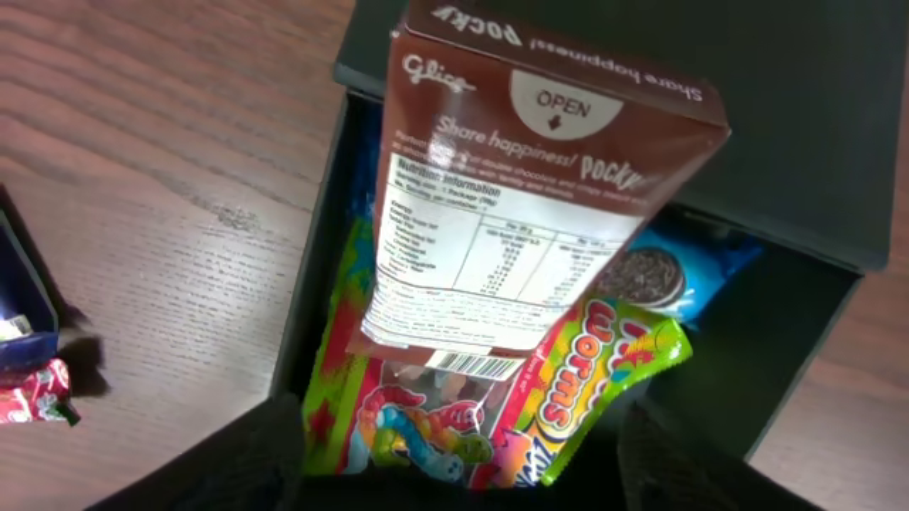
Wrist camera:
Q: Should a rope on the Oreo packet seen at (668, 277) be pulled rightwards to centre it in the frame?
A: No
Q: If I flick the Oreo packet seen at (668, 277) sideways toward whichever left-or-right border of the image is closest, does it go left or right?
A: Right
